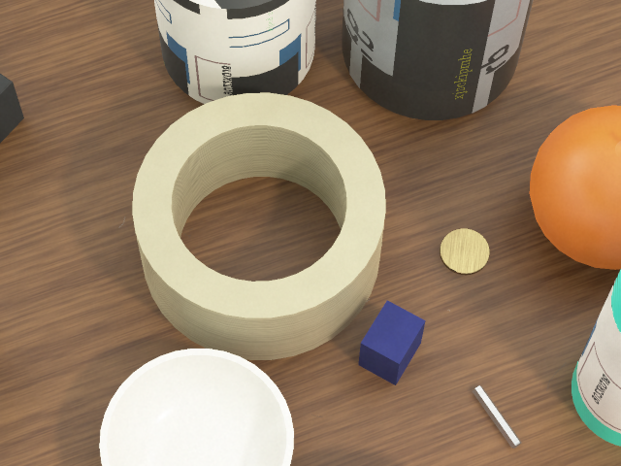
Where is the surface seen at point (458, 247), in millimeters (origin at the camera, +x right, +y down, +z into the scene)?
(68, 6, 694)

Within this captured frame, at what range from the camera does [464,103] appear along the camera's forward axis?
2.326ft

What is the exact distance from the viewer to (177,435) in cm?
65.1

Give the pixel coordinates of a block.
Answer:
(391,343)

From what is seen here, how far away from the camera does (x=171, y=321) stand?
676 mm

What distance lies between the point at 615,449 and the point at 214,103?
0.233 meters

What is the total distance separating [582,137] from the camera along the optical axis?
650 mm

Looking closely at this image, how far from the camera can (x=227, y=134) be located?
2.197ft

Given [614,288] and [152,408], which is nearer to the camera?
[614,288]

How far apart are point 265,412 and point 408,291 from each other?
0.091 meters

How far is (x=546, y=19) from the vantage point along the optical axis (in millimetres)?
752

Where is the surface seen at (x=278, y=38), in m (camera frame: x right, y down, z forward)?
(-0.014, -0.087, 0.676)

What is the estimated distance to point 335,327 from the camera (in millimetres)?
667

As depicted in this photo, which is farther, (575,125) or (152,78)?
(152,78)

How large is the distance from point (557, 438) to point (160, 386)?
17.4 cm

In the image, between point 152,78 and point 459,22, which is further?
point 152,78

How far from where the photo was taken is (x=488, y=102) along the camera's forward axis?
28.40 inches

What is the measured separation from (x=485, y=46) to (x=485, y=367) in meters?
0.143
